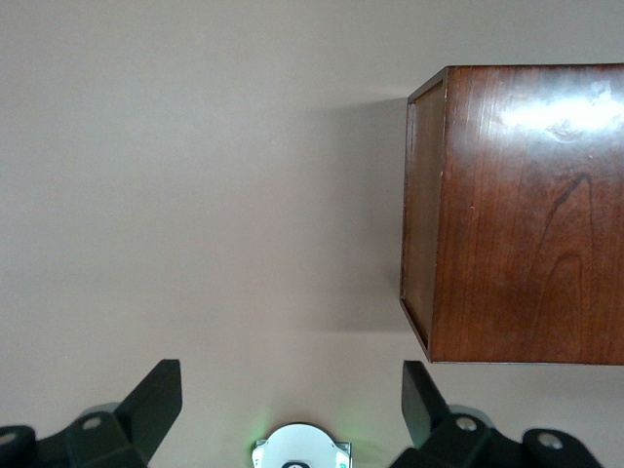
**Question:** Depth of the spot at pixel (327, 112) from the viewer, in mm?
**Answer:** 611

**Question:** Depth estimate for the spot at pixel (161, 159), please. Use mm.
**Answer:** 638

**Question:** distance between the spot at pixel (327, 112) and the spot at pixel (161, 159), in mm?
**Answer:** 290

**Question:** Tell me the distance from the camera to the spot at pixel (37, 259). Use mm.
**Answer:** 681

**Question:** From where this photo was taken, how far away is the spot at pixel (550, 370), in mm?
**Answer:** 679

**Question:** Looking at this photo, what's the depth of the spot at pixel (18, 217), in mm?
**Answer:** 667

